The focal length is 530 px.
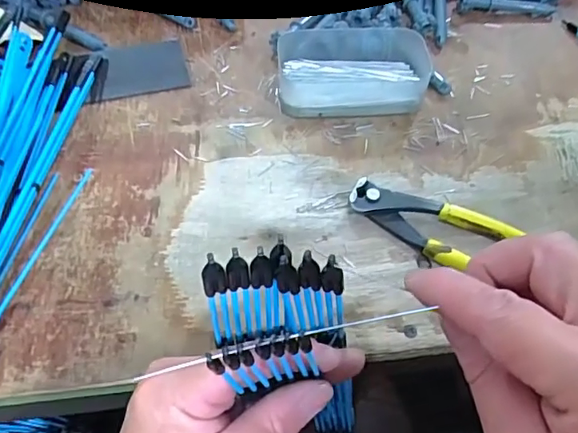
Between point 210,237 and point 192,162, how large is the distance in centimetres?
6.8

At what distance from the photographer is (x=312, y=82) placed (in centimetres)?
42.2

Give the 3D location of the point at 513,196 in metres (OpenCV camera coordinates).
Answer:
(0.168, -0.015, 0.386)

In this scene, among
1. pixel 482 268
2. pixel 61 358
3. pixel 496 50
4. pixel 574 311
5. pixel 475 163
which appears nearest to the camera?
pixel 574 311

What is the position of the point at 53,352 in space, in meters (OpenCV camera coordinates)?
(-0.136, 0.079, 0.315)

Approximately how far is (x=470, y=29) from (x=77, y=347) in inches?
16.82

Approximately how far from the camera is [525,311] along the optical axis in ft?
0.503

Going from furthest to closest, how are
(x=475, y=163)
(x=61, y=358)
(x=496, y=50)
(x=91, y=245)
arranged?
(x=496, y=50) → (x=475, y=163) → (x=91, y=245) → (x=61, y=358)

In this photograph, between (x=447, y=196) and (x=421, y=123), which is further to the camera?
(x=421, y=123)

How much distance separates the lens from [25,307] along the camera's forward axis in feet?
1.079

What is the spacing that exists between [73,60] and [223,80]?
0.114m

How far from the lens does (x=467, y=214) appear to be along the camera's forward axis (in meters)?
0.357

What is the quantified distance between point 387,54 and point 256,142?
0.476ft

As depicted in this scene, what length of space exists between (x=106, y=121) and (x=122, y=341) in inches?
7.18

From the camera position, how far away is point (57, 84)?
1.309ft

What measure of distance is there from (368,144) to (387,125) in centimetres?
2.9

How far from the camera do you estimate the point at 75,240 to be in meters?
0.357

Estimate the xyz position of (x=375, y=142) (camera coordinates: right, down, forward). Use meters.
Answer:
(0.068, -0.058, 0.411)

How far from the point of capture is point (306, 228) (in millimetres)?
365

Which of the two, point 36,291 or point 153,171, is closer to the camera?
point 36,291

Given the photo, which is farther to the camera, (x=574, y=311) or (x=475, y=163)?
(x=475, y=163)

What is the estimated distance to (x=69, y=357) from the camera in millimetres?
313

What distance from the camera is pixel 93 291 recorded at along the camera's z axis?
0.337 meters
